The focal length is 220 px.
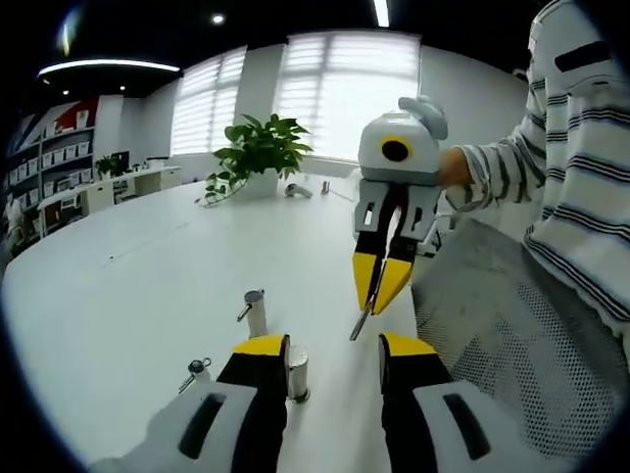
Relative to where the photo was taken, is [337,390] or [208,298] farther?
[208,298]

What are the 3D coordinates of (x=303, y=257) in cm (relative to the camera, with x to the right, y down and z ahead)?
(-2.2, 4.2, 42.3)

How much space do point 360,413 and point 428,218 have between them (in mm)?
189

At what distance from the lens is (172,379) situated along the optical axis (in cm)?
14.6

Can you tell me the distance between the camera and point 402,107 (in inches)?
6.76

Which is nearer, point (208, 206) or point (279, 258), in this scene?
point (279, 258)

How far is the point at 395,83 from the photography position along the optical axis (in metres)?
1.88

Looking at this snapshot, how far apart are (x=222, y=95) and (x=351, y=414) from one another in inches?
146.87

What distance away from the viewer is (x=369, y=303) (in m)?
0.16

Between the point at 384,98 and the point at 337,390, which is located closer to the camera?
the point at 337,390

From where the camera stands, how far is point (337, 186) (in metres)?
1.35

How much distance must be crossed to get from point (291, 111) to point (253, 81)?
0.84 m

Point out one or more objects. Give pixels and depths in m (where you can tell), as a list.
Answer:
- mesh chair (500,318)
- potted plant (256,151): 0.787 m
- thin cotter pin (359,324)
- bare upright metal pin (296,373): 0.136 m
- taller metal pin (256,312): 0.196 m

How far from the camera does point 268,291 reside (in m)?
0.31

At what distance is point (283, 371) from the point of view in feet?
0.24

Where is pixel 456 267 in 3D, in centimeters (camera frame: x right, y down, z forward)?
(21.6, 4.6, 27.8)

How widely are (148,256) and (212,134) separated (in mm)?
3265

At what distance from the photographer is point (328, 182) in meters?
1.11
